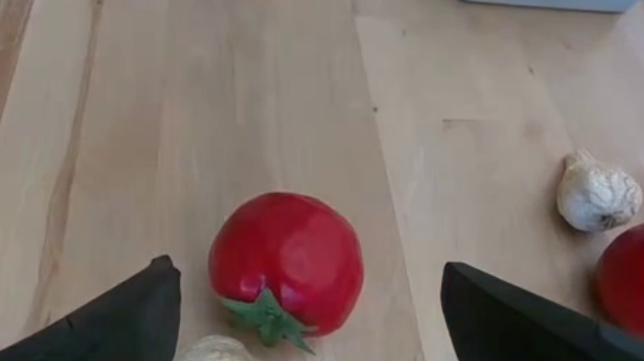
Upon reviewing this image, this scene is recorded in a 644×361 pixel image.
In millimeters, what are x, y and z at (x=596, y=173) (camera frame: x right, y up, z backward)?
(158, 4, -286)

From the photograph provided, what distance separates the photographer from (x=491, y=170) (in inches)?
12.45

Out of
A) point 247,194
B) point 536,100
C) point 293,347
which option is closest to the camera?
point 293,347

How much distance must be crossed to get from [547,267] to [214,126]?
0.714 feet

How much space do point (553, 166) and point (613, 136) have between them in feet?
0.211

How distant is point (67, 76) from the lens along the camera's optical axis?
0.284m

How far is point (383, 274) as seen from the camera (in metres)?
0.260

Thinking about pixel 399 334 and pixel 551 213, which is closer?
pixel 399 334

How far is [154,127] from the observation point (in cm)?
27.8

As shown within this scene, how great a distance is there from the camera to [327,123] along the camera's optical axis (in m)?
0.308

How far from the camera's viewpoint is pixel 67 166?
0.826 feet

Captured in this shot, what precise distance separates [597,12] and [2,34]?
0.477m

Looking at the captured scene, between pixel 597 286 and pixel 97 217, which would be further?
pixel 597 286

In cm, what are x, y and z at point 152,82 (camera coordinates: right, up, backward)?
(-11.1, 6.4, -29.5)

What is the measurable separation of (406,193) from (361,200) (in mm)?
30

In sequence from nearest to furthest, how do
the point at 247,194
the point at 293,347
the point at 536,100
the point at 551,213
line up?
the point at 293,347 → the point at 247,194 → the point at 551,213 → the point at 536,100

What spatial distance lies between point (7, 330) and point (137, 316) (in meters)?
0.181

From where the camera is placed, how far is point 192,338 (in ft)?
0.719

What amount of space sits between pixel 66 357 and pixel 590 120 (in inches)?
15.16

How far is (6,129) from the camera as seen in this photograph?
25.5 centimetres

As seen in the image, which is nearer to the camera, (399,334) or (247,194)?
(399,334)

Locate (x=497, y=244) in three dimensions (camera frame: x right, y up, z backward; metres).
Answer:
(0.104, -0.039, -0.287)

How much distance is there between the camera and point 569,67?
38.8 centimetres
